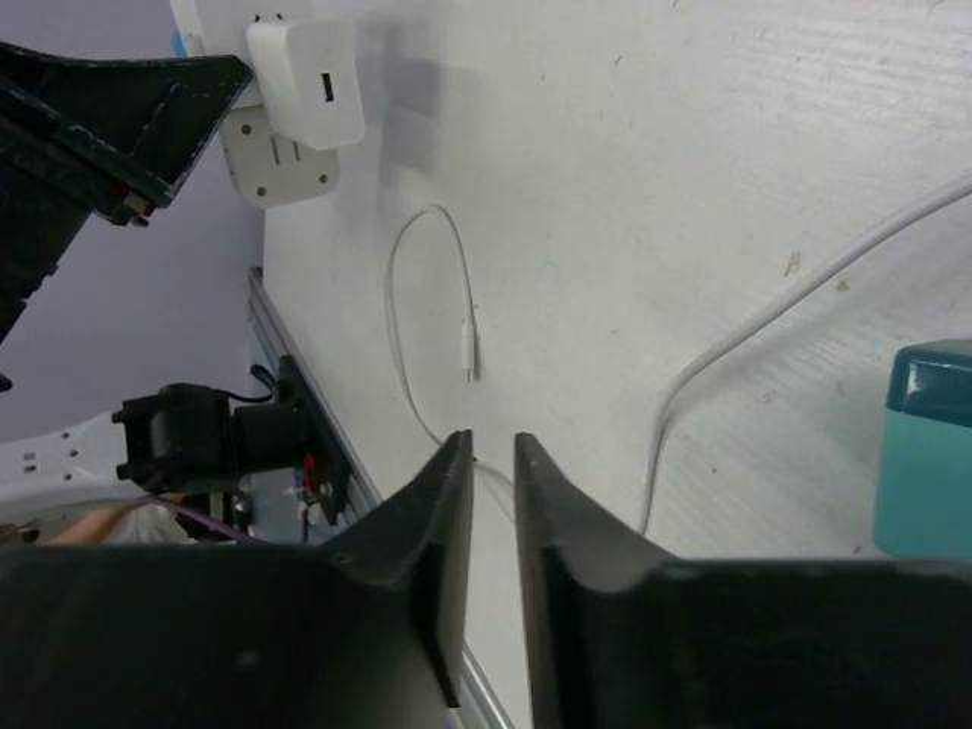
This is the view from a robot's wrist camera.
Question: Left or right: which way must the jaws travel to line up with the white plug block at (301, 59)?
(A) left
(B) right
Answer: A

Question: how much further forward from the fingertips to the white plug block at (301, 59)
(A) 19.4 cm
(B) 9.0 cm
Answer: A

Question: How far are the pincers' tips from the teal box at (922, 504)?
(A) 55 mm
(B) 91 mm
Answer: B

